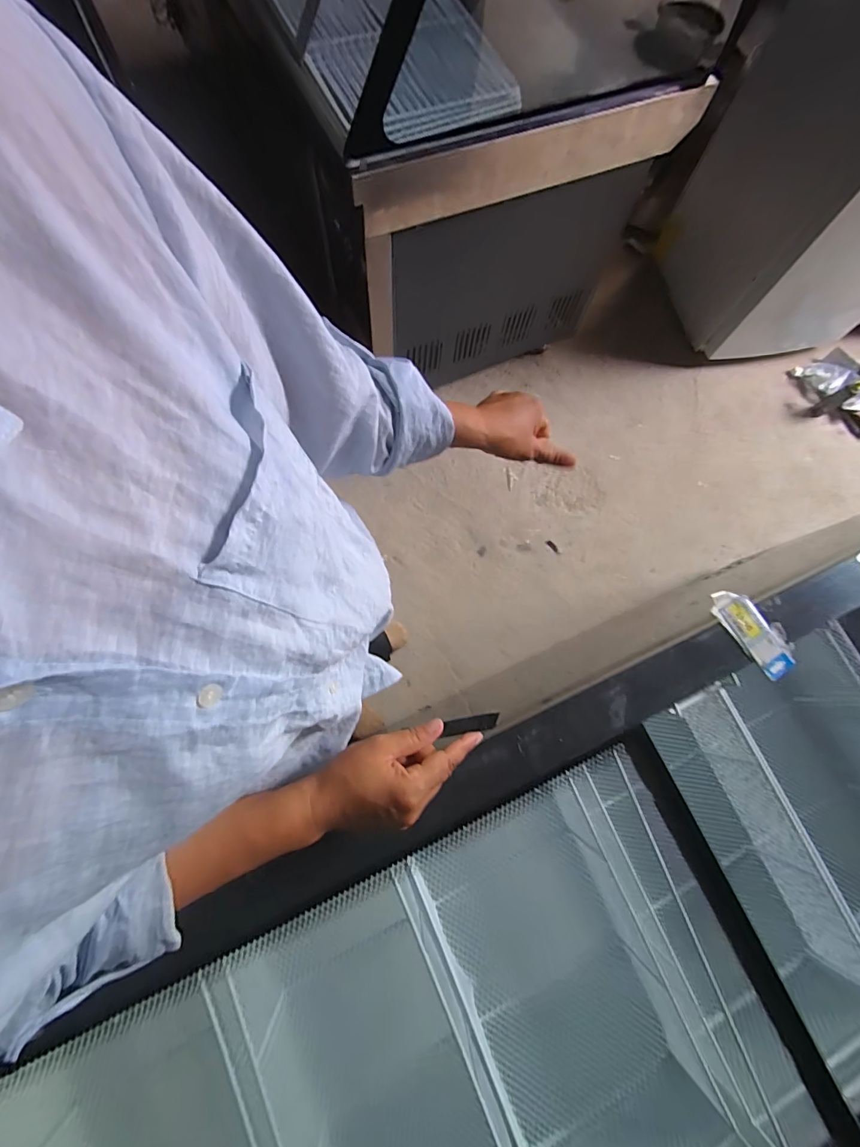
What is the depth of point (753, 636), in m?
0.519
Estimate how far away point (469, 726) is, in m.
0.411
